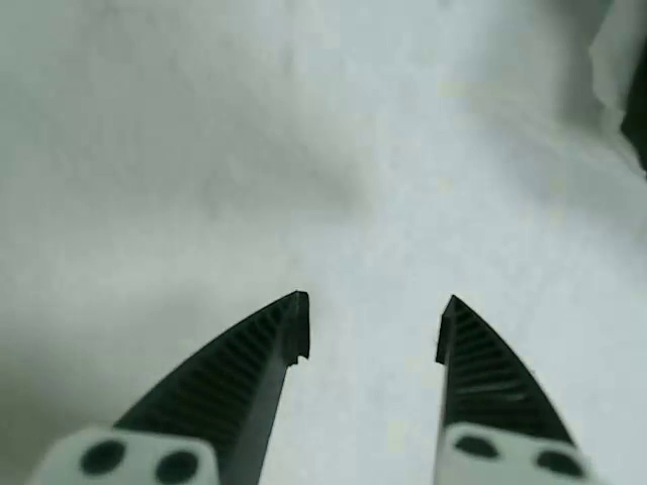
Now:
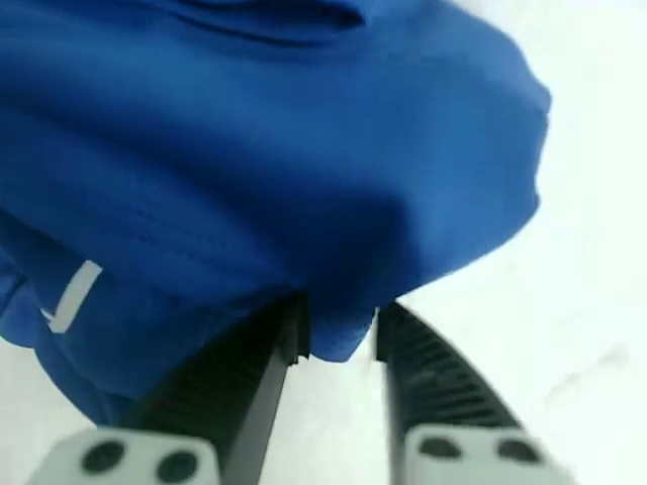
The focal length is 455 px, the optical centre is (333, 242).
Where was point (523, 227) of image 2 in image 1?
out of view
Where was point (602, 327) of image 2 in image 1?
out of view
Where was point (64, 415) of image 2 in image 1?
out of view
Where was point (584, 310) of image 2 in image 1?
out of view
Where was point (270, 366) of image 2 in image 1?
on the gripper
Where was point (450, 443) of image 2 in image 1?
on the gripper
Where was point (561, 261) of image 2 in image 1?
out of view
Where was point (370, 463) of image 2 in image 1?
out of view
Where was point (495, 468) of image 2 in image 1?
on the gripper
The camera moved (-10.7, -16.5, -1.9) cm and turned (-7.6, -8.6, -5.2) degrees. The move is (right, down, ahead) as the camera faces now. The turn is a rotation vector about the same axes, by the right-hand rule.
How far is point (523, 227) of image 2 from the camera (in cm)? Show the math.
Same point in image 1: out of view, so can't triangulate
Depth by eye: about 14.1 cm
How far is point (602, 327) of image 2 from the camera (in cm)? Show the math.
Same point in image 1: out of view, so can't triangulate
Depth by eye: about 14.9 cm
